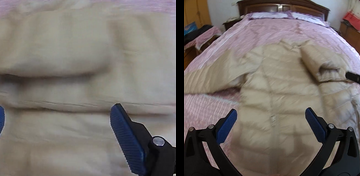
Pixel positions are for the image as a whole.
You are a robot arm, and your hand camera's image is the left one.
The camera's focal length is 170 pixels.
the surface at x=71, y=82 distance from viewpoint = 190 mm.
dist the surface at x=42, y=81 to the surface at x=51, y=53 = 35 mm.
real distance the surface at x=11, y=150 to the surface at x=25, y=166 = 27 mm.
